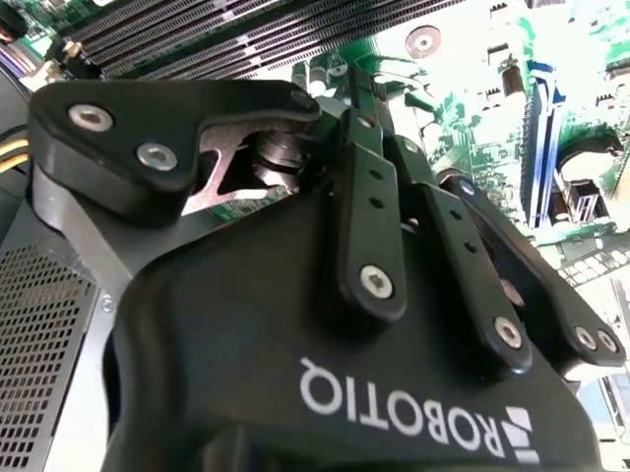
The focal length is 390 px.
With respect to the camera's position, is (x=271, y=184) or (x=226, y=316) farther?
(x=271, y=184)

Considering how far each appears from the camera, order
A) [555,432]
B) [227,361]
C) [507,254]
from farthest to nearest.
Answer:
1. [507,254]
2. [555,432]
3. [227,361]

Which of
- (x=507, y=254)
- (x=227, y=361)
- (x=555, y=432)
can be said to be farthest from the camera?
(x=507, y=254)

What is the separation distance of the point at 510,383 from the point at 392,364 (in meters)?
0.03

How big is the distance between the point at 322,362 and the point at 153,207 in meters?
0.04

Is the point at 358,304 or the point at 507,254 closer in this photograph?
the point at 358,304

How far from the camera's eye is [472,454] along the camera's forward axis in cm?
6.6

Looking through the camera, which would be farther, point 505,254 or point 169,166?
point 505,254

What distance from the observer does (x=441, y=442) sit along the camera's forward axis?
6.5 centimetres

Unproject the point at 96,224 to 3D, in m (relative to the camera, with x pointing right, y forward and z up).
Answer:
(-0.043, 0.076, 0.002)

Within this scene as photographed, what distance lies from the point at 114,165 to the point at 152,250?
0.059 feet

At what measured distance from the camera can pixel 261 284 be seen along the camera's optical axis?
7.1cm

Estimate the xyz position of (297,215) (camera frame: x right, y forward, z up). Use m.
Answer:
(-0.004, 0.089, 0.004)

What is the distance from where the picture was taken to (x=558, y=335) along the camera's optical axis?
97 mm

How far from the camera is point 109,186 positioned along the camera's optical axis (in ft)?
0.24

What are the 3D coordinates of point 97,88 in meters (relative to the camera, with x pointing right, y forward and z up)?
(-0.047, 0.084, 0.031)

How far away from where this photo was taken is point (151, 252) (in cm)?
7.8

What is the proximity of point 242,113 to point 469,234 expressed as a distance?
0.07 meters

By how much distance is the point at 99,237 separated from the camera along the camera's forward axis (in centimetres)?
7.5

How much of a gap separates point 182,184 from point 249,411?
46 millimetres

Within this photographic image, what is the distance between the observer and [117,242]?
0.249ft

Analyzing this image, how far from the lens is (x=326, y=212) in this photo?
0.308 feet

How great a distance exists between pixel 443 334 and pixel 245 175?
76 mm
